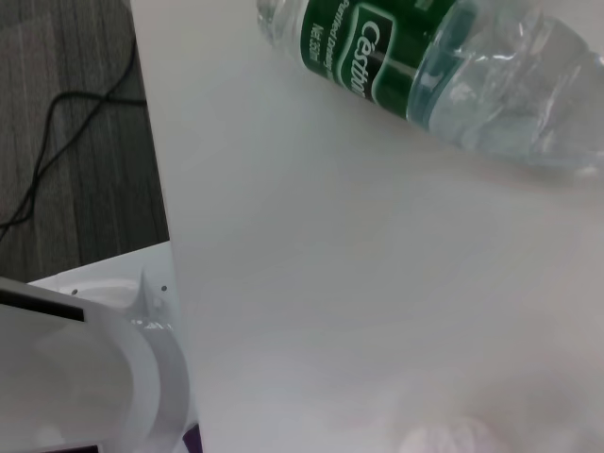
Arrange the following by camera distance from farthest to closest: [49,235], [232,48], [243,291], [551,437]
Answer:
[49,235], [232,48], [243,291], [551,437]

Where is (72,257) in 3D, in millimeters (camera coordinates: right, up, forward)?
(-435, -54, 1062)

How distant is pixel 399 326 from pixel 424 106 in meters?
0.090

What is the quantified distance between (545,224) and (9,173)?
1.142 m

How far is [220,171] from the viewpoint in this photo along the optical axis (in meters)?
0.278

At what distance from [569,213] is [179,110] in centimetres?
19.0

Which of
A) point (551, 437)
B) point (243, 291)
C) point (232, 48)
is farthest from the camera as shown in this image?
point (232, 48)

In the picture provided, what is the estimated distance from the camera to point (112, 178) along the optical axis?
1085 mm

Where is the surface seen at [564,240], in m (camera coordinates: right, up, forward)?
(0.105, -0.005, 0.235)

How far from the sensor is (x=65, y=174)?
1.112 m

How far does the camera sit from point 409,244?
0.248m

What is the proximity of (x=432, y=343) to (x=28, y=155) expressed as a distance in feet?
3.639

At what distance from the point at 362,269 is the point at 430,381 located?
0.054 meters

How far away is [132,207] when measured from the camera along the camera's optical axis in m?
1.060

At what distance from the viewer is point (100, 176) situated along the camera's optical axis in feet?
3.584

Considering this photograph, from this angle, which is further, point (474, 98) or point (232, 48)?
point (232, 48)

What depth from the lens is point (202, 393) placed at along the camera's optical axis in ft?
0.813

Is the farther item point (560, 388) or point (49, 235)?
point (49, 235)

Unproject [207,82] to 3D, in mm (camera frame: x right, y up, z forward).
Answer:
(-52, 75, 295)

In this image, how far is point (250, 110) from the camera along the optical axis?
0.284 meters

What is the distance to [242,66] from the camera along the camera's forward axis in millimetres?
293

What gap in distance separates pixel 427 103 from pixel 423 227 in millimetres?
54
